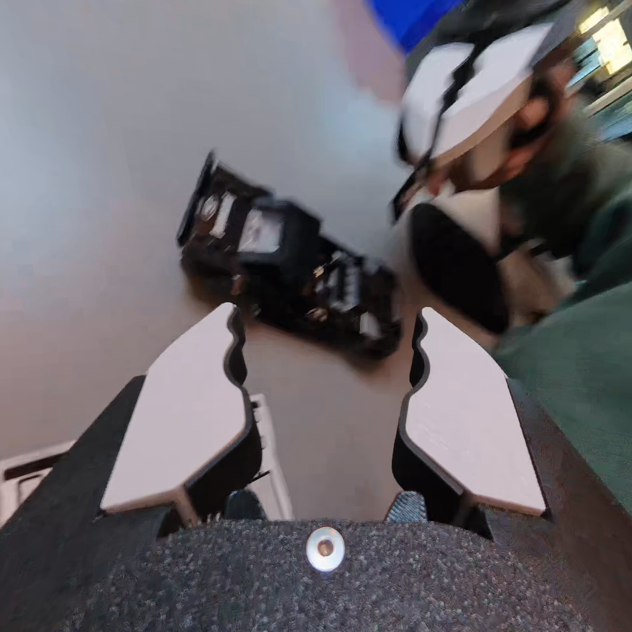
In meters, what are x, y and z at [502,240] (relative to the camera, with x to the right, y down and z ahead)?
(0.357, -0.141, 0.594)

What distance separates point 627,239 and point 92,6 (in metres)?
0.435

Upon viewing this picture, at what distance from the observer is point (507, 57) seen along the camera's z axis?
6.42 inches

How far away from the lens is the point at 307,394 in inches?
7.71

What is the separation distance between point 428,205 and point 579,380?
0.227m

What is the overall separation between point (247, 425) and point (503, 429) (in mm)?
59

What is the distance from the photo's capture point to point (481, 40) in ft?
0.621

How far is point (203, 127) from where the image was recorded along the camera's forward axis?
223 millimetres

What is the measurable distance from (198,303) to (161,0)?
23.1cm

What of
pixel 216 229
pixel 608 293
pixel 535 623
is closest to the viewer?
pixel 535 623

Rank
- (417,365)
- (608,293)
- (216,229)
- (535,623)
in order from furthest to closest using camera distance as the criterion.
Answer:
1. (608,293)
2. (216,229)
3. (417,365)
4. (535,623)

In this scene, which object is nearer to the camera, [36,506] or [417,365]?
[36,506]

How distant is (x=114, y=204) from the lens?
0.169 meters

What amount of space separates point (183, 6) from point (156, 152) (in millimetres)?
148

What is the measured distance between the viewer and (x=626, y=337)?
227mm

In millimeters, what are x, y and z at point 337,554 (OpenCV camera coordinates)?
(3, 38, 48)

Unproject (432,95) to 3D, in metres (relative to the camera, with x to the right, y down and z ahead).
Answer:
(0.063, -0.117, 0.172)

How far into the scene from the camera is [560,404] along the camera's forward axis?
0.240 m

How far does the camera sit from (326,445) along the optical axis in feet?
0.626

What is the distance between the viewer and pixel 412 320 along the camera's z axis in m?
0.291

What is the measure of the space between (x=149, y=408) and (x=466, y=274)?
348 mm

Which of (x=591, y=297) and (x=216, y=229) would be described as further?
(x=591, y=297)

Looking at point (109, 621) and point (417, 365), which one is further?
point (417, 365)
